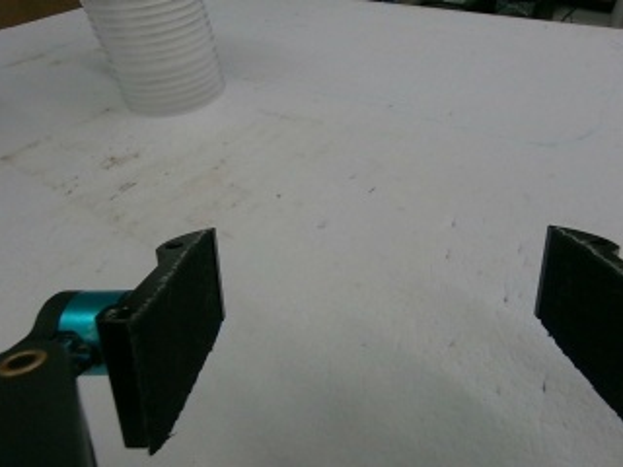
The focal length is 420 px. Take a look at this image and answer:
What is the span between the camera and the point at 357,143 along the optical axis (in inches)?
9.16

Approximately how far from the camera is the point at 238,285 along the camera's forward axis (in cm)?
16.5

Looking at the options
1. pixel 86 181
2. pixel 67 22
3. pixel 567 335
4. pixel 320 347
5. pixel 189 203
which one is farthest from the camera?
pixel 67 22

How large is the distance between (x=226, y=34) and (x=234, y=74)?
103 millimetres

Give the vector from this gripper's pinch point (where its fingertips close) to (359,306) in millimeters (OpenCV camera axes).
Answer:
(2, 20, 39)

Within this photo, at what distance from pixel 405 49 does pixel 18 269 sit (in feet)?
0.967

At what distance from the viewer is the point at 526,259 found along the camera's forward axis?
15.7cm

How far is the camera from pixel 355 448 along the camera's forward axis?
0.380ft

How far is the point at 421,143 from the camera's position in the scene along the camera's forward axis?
22.6cm

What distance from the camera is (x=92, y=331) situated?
0.071 m

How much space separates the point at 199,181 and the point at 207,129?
57 millimetres

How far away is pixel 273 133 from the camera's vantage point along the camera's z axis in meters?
0.251

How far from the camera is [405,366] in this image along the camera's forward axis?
0.132 m

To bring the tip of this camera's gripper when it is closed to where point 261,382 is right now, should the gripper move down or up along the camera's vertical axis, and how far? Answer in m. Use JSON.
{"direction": "down", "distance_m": 0.040}

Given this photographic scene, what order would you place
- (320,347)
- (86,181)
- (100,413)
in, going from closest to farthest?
1. (100,413)
2. (320,347)
3. (86,181)

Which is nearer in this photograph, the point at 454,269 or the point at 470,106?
the point at 454,269

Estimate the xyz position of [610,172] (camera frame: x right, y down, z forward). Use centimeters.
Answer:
(14.1, -2.9, 19.0)

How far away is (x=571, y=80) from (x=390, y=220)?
18.2 centimetres

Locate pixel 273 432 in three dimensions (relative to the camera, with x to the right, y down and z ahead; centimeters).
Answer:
(-1.1, 5.7, 12.2)

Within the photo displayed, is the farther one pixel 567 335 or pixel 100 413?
pixel 100 413

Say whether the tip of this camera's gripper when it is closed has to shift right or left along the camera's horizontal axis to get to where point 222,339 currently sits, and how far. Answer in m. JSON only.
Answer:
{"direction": "left", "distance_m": 0.045}

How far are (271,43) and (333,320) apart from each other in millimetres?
300

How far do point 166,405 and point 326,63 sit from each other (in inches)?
11.76

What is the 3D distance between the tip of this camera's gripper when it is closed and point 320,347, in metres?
0.044

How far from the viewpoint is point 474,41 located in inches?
12.95

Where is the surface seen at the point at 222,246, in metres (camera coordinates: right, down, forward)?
(-0.037, 0.005, 0.183)

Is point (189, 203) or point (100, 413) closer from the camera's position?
point (100, 413)
